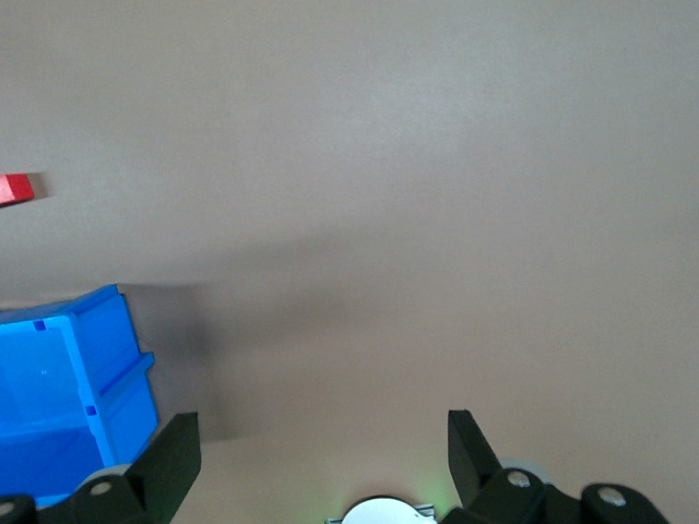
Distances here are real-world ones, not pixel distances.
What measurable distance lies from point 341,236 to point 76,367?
0.368 metres

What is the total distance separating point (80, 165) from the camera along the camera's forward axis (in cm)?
59.1

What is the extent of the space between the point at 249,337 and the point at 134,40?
439 millimetres

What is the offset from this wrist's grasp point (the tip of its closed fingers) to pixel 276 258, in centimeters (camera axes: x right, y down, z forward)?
(-9.9, -6.8, 45.4)

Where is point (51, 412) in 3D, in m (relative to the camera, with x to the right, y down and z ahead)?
(-0.479, 0.236, 0.667)

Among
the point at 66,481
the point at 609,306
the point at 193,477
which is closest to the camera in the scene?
the point at 193,477

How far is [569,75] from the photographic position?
559 millimetres

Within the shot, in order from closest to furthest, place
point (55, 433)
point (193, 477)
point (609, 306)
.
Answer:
1. point (193, 477)
2. point (609, 306)
3. point (55, 433)

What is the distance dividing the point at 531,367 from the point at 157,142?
0.643 meters

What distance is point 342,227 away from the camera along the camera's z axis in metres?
0.608

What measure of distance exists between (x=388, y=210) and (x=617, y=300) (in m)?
0.372

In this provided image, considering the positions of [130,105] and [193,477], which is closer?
[193,477]

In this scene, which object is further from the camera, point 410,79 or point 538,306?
point 538,306

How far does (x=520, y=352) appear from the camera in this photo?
64.8 cm

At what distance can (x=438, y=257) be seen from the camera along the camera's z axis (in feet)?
2.021

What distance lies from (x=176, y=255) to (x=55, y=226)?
7.10 inches

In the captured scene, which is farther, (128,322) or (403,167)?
(128,322)

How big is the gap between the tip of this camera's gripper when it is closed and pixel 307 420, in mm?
552

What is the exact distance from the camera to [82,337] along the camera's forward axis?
1.652 feet

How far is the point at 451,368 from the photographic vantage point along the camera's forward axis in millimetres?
655

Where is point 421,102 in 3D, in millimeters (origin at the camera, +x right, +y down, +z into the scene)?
(93, -219, 569)

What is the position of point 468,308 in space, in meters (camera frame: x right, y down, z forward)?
(0.174, 0.067, 0.633)

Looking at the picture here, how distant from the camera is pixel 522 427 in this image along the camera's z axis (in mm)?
677

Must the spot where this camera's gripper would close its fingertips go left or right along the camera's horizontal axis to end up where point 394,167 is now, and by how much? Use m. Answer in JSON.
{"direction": "right", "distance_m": 0.070}

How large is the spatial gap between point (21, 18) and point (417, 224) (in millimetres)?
592

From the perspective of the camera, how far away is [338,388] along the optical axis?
2.177 ft

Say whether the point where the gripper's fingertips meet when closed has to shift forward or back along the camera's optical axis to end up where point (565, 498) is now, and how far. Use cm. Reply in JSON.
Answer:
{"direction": "back", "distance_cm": 5.9}
